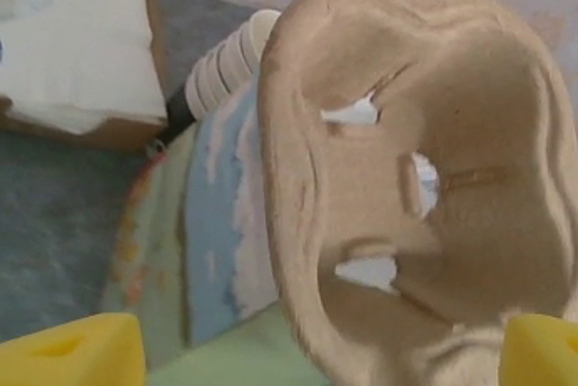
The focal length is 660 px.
To nudge the brown pulp cup carrier near <460, 81> with the gripper, which way should the gripper head, left or right, from the camera's view?
Answer: Right
If you stood in front of the camera looking at it, would the brown pulp cup carrier near <460, 81> be on your right?
Answer: No
